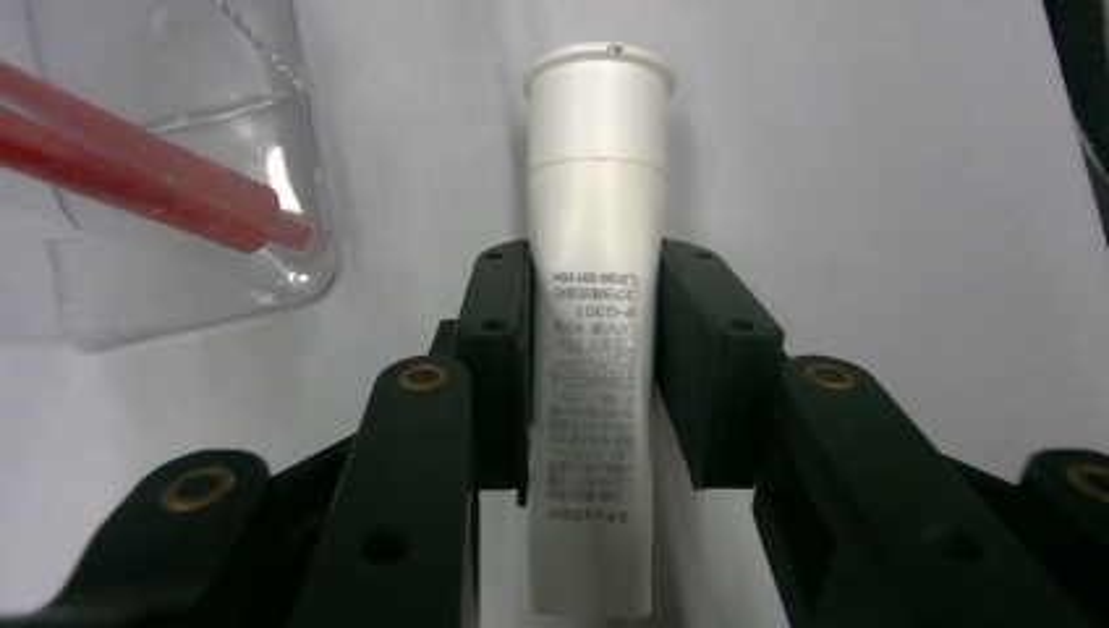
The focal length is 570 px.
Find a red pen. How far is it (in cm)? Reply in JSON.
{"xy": [71, 145], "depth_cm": 7.6}
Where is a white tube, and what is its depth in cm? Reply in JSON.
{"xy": [597, 85], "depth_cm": 8.2}
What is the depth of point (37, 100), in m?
0.074
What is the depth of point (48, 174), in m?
0.076
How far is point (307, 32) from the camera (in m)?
0.121
